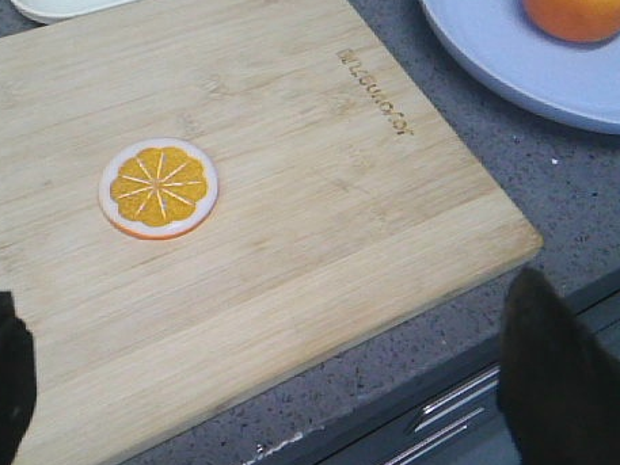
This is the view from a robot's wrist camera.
[request] how far between the spot at pixel (x=567, y=406) and the spot at pixel (x=228, y=411)
Use millimeters.
[reply] 214 mm
[request] how far between the spot at pixel (x=601, y=172) and the spot at pixel (x=463, y=377)
Use millimeters.
[reply] 135 mm
[request] how far between the spot at pixel (x=189, y=369) and the spot at pixel (x=608, y=167)
Use millimeters.
[reply] 251 mm
[request] Tell me the distance from the viewpoint to the spot at pixel (x=189, y=369). Use millimeters.
[reply] 279 mm
[request] depth from camera for the spot at pixel (x=608, y=167)
Use millimeters.
[reply] 372 mm
[request] Is the distance from the camera to the spot at pixel (x=463, y=377) greater than the distance to the spot at pixel (x=567, y=406)? (Y/N)
[reply] Y
